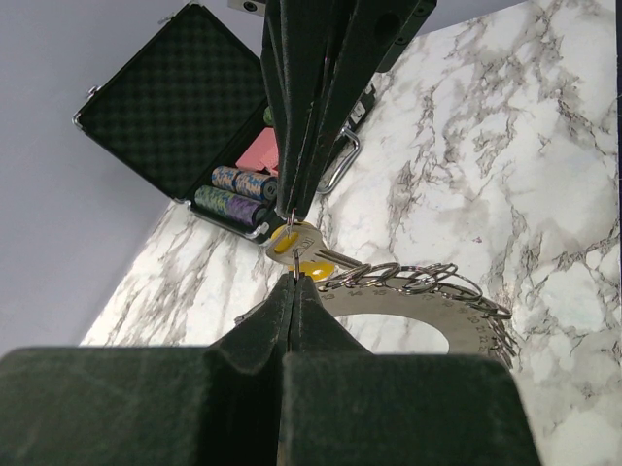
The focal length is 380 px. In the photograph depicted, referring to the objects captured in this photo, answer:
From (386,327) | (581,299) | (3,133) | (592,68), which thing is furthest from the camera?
(3,133)

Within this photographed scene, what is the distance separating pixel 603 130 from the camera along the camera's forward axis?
363mm

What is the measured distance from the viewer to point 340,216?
482 mm

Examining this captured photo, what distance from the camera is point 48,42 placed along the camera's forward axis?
599mm

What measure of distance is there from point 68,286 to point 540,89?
0.745 m

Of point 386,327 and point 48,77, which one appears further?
point 48,77

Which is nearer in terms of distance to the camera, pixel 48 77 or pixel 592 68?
pixel 592 68

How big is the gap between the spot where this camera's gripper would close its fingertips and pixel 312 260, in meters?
0.015

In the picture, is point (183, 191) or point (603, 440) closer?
point (603, 440)

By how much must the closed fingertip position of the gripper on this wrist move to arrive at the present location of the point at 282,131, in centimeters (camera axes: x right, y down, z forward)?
(-0.7, -6.4, 1.5)

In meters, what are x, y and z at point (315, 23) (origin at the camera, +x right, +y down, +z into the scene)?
(0.001, -0.066, 0.116)

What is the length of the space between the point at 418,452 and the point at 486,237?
0.368 meters

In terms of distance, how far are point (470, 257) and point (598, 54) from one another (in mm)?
285

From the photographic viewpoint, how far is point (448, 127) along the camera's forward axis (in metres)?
0.474

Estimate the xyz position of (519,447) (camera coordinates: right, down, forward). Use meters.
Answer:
(0.016, 0.016, 0.029)

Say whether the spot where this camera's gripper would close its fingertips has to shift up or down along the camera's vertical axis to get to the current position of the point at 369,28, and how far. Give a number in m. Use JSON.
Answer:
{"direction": "up", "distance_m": 0.083}

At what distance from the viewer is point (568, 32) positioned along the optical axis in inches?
18.22

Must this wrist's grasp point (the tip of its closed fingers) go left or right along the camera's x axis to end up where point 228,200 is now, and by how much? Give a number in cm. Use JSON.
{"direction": "left", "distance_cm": 11.6}

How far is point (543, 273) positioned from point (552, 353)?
69mm

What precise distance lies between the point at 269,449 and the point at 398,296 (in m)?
0.109

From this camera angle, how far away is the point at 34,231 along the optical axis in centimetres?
59.1

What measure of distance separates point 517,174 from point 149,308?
532mm

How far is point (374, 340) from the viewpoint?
361 mm

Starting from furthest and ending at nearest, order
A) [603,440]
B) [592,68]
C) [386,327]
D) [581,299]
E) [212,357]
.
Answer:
1. [592,68]
2. [386,327]
3. [581,299]
4. [603,440]
5. [212,357]

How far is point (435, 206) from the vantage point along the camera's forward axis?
41.3cm

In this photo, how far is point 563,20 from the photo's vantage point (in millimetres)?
479

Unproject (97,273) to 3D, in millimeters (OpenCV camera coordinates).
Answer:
(-383, 63, 669)
